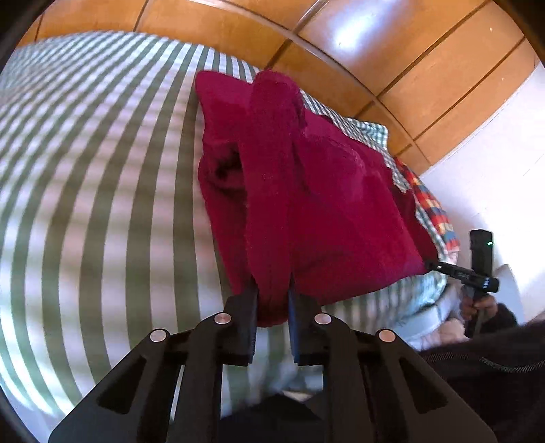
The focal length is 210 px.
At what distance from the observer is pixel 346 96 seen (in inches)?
23.13

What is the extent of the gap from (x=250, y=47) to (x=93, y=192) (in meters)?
0.55

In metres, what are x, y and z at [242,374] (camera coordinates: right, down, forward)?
(-0.017, 0.088, 0.101)

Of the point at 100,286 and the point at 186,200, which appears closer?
the point at 100,286

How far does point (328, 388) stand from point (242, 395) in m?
0.08

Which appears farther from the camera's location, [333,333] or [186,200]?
[186,200]

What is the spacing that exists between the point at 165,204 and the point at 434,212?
0.81 meters

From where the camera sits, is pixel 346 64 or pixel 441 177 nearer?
pixel 346 64

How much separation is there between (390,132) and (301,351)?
3.188 ft

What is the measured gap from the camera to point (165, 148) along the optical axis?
153 mm

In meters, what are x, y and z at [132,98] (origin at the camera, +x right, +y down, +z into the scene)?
(-0.153, -0.140, 0.159)

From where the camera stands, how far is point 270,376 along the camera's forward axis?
10.8 cm

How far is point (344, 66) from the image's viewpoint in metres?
0.48

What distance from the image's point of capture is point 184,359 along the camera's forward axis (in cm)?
6.2

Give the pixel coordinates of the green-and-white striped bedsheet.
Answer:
[85,191]

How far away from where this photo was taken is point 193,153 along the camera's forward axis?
0.17 meters

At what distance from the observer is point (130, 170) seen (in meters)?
0.12

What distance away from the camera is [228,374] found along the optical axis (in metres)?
0.10
